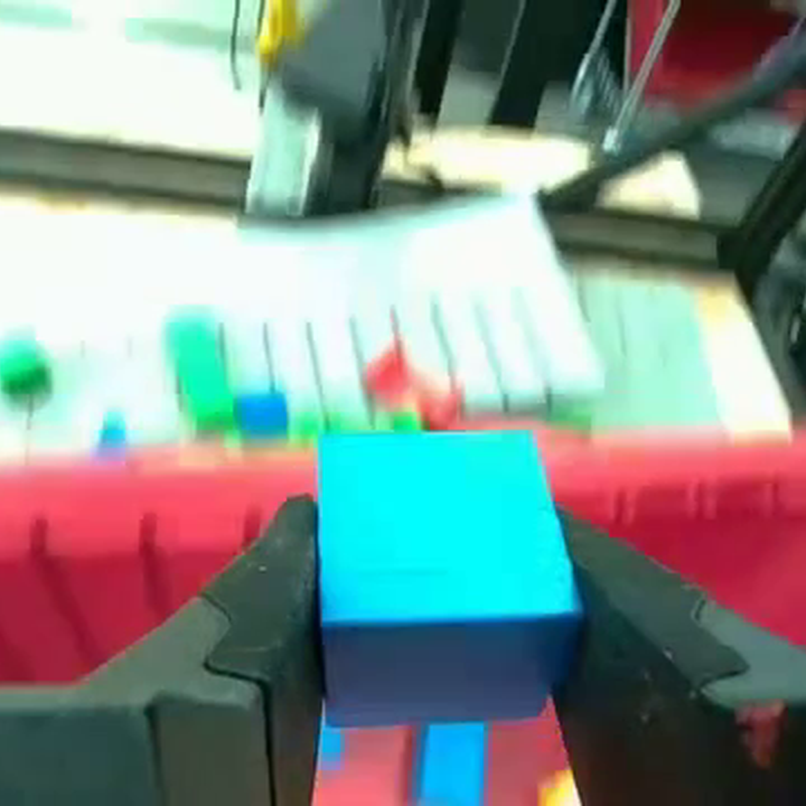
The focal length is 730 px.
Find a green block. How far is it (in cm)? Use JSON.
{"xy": [16, 361], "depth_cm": 45.9}
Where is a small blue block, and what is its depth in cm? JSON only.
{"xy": [451, 764], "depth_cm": 35.5}
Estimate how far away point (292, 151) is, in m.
0.642
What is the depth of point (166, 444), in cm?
47.0
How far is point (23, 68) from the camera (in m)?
0.705
